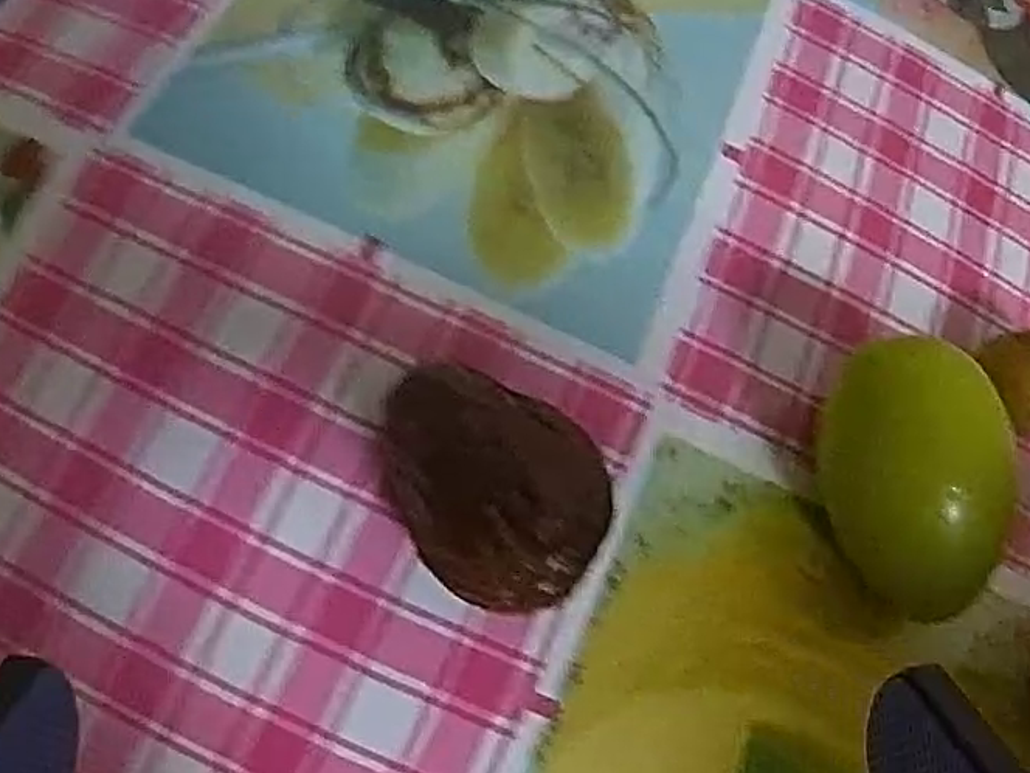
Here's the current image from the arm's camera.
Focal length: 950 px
[request] How wide does the smaller dark fruit seen at x=494, y=494 measure in centimeters?
[reply] approximately 4.1 centimeters
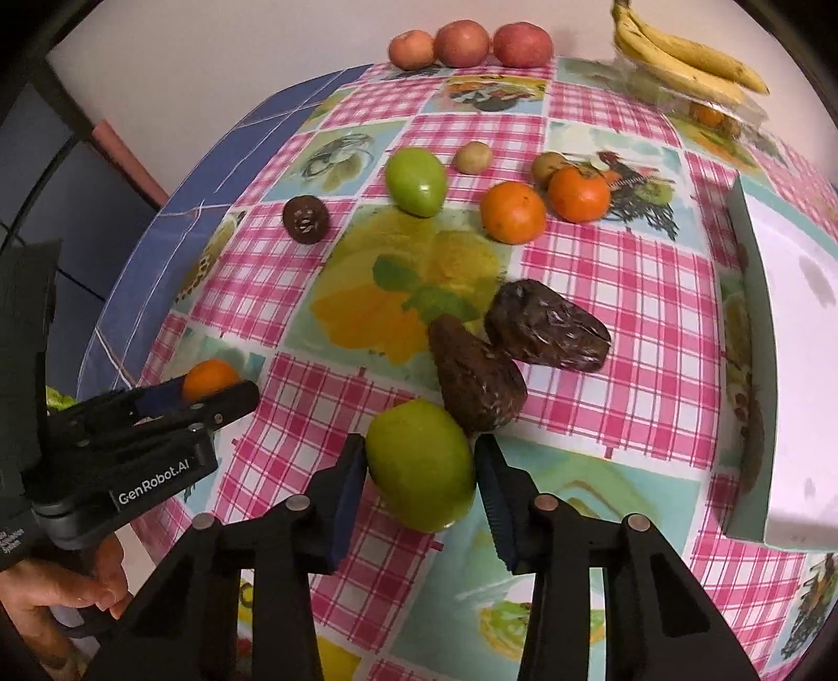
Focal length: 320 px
[request] How wide does the green fruit seen at x=421, y=465 measure in centimeters?
[reply] approximately 3.7 centimeters
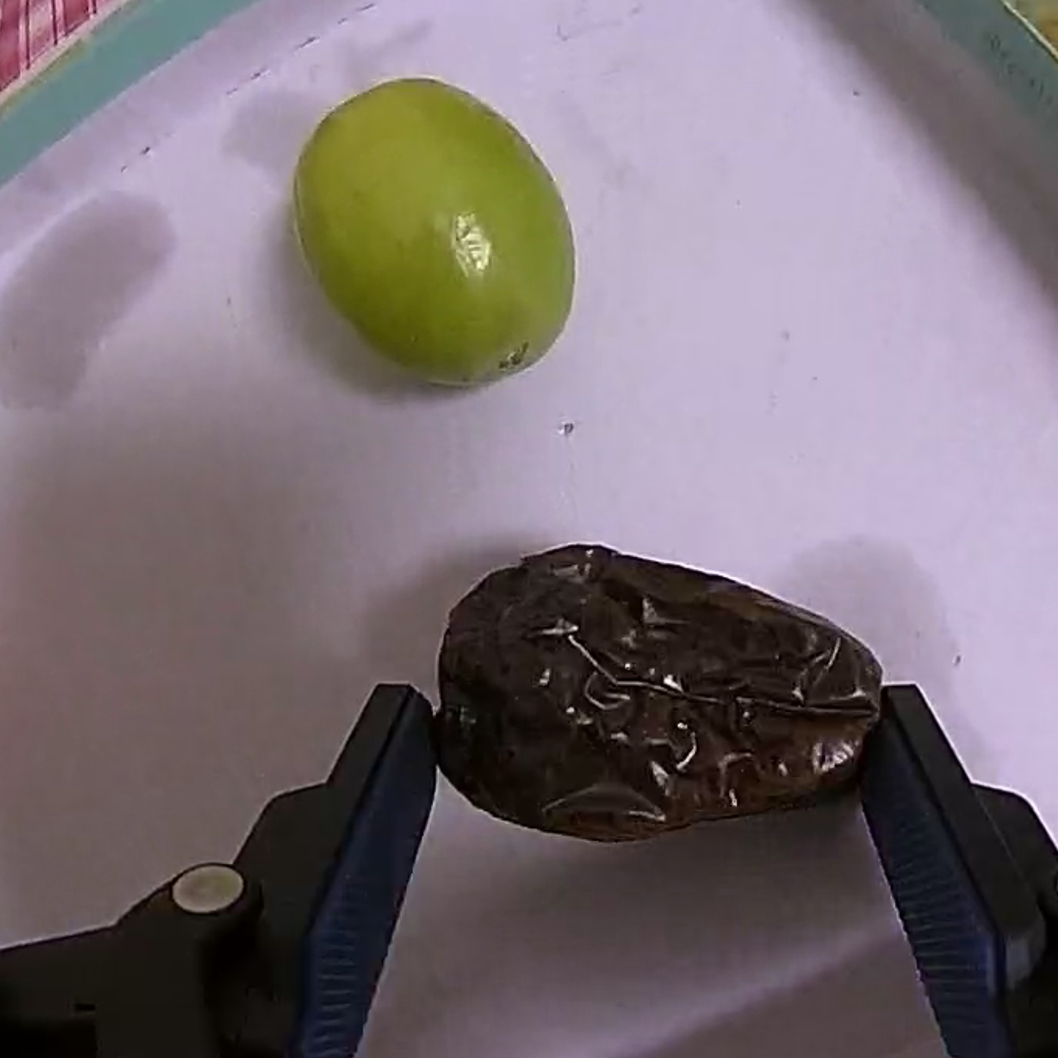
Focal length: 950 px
[request] How wide does the larger dark date seen at x=660, y=694 measure in centimeters?
[reply] approximately 3.4 centimeters
